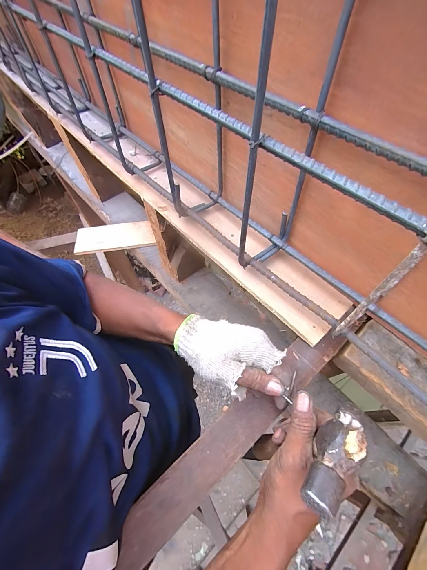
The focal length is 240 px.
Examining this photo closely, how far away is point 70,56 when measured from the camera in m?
0.570

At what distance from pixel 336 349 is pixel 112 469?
0.989 ft

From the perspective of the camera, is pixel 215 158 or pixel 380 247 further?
pixel 215 158

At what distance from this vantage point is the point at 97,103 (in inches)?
25.53

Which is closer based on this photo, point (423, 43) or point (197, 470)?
point (423, 43)

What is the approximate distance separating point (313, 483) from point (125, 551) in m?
0.206

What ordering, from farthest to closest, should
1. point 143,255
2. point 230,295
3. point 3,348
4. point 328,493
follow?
1. point 143,255
2. point 230,295
3. point 328,493
4. point 3,348

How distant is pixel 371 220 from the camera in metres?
0.282

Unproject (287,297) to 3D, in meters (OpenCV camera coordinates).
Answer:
(0.110, 0.018, 0.362)

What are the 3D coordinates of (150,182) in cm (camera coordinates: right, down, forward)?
(-11.7, -19.1, 45.7)

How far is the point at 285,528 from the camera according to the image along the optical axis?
21.6 cm

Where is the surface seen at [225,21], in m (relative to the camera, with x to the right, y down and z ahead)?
(0.013, -0.287, 0.266)

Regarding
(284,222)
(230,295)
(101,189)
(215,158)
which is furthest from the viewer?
(101,189)

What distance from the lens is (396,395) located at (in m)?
0.317

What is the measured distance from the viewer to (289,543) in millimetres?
214

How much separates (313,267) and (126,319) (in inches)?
10.86

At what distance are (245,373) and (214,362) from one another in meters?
0.036

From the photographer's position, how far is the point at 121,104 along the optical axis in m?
0.538

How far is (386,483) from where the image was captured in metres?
0.445

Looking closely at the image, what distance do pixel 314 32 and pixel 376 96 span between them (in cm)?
8.1

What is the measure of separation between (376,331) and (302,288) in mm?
119

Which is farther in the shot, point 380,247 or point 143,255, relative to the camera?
point 143,255

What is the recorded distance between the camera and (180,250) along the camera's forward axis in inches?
23.34
